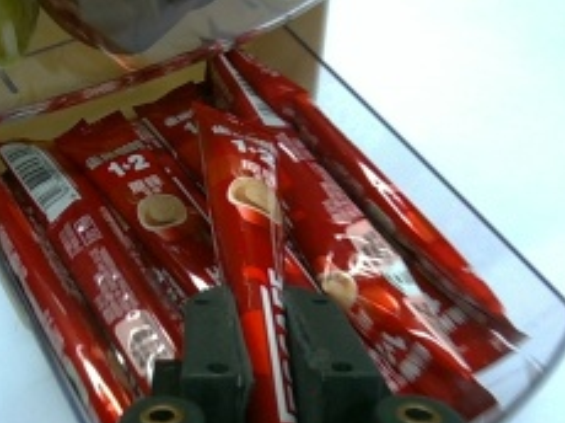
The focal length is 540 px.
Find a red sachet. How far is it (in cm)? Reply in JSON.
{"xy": [82, 347], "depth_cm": 13.0}
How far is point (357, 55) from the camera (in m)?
0.33
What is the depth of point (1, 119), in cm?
12.9
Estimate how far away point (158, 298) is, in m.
0.15
